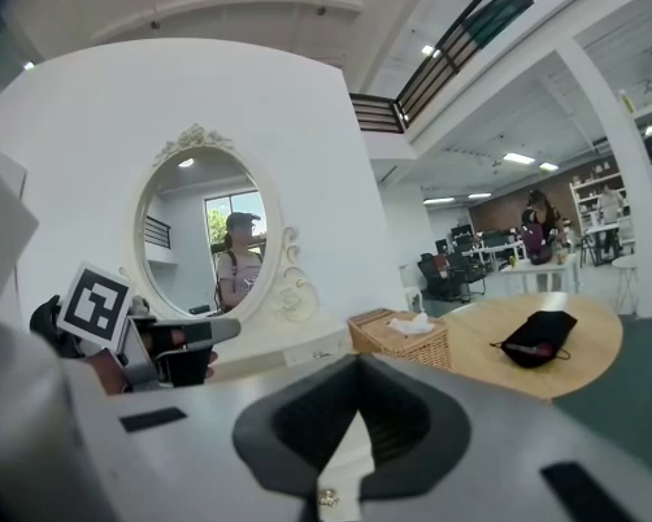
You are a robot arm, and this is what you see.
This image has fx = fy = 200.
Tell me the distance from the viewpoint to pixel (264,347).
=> 0.520 meters
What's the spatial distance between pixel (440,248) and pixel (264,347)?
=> 4.379 meters
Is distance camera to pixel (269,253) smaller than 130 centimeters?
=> yes
